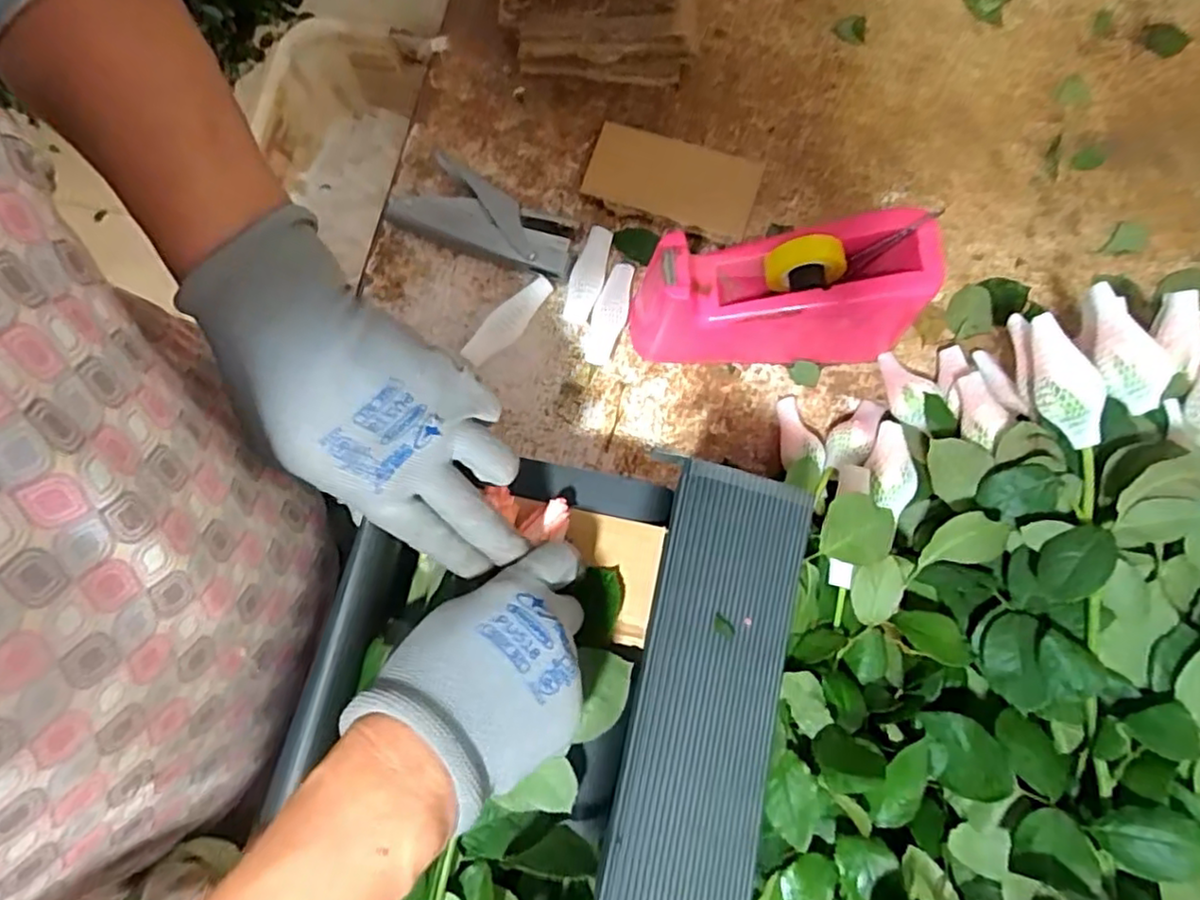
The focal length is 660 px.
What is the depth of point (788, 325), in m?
0.443
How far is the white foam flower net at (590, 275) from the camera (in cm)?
54.1
